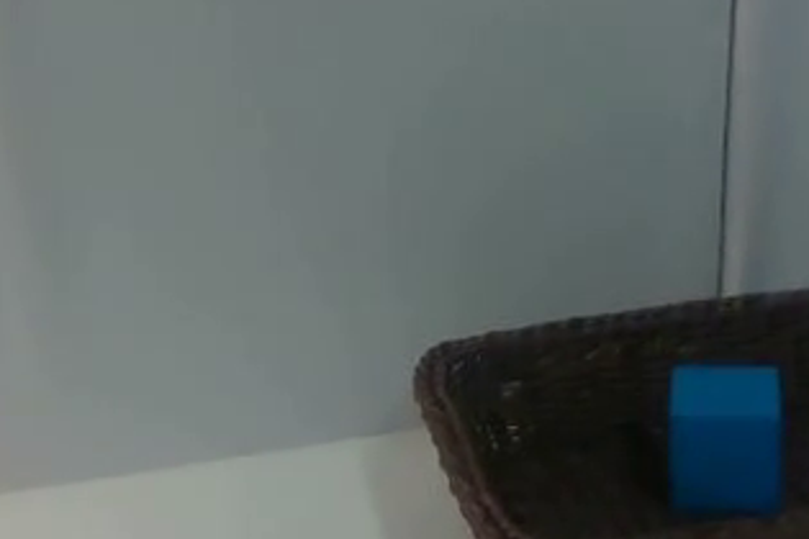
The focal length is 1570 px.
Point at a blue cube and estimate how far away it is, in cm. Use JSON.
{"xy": [728, 437], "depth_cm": 70.6}
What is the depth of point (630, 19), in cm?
74.6
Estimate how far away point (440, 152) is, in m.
0.759
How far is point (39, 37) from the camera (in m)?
0.688
